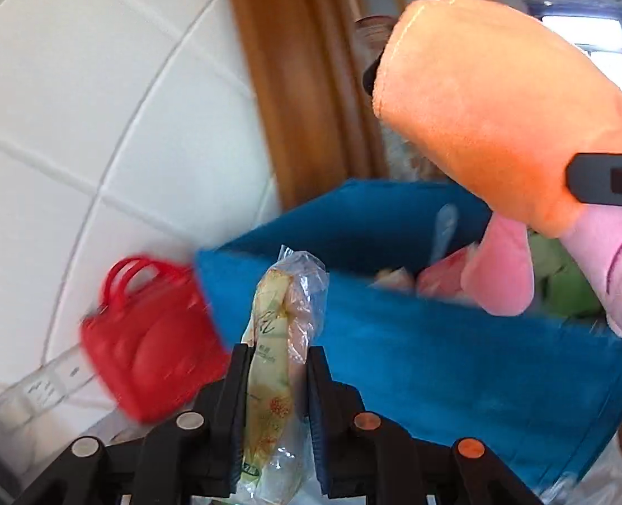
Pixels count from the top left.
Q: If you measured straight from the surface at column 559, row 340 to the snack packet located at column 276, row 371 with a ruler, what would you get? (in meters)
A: 0.216
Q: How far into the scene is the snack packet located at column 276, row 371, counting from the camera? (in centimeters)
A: 10.7
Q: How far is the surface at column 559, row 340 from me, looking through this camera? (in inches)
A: 7.8
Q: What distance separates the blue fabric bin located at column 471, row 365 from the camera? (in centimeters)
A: 25.0
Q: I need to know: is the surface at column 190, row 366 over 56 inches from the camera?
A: No.
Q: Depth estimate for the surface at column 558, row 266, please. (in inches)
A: 14.3
